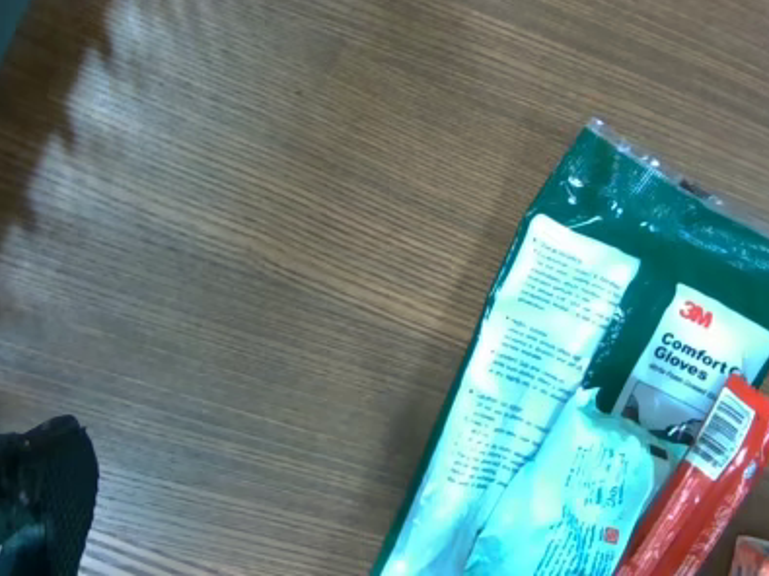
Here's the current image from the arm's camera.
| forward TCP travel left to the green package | 16.0 centimeters |
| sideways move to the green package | Right 8.2 centimeters |
